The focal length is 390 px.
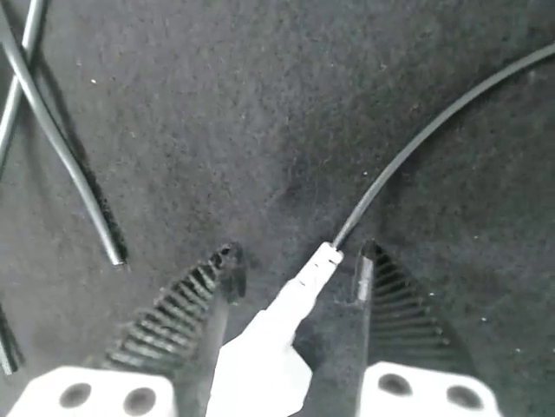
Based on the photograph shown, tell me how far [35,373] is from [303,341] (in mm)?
155

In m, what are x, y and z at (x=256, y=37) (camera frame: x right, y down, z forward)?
(-0.005, -0.051, 0.122)

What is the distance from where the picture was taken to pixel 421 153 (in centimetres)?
11.6

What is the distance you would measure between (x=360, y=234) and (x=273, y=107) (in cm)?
5.0

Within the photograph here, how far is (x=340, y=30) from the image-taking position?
0.373 ft

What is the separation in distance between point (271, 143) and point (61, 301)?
0.131 metres

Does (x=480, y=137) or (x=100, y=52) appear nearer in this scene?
(x=480, y=137)

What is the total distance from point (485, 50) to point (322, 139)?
0.049m

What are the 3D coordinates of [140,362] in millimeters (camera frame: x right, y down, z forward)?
(-28, 33, 84)

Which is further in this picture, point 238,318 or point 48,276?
point 48,276

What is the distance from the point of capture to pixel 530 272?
0.116m

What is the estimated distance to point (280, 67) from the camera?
4.81 inches

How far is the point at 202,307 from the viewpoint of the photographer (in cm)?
9.8

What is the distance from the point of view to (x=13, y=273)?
0.191 metres

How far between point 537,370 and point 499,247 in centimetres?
4.3

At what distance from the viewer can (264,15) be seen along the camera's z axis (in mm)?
119

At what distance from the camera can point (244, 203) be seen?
14.0 centimetres

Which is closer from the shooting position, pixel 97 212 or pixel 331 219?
pixel 331 219

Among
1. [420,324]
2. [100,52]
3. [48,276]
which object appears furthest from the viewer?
[48,276]

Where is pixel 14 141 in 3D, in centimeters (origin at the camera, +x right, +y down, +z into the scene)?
(-10.8, -2.6, 16.5)

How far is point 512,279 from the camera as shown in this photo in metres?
0.118

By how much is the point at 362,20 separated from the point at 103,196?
0.116m

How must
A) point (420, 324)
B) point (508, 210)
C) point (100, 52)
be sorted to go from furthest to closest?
point (100, 52), point (508, 210), point (420, 324)
